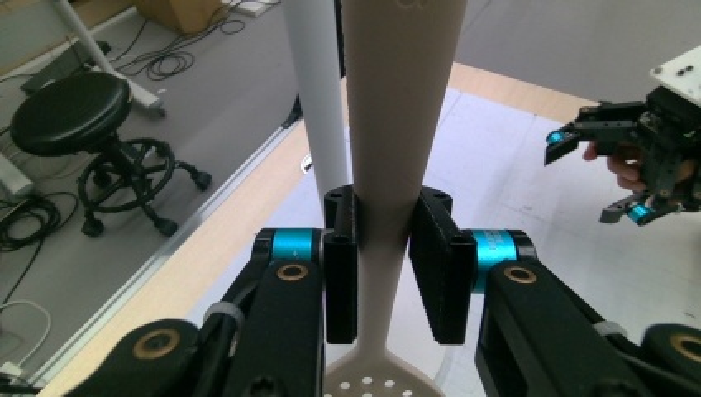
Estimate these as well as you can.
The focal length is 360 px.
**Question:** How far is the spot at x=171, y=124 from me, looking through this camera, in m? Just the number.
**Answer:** 1.541

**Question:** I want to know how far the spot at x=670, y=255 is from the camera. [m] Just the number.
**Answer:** 0.423

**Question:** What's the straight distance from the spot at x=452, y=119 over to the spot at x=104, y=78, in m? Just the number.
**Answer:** 1.005

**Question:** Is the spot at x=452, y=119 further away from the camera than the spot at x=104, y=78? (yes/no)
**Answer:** no

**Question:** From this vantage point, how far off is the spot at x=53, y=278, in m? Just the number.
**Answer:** 1.177

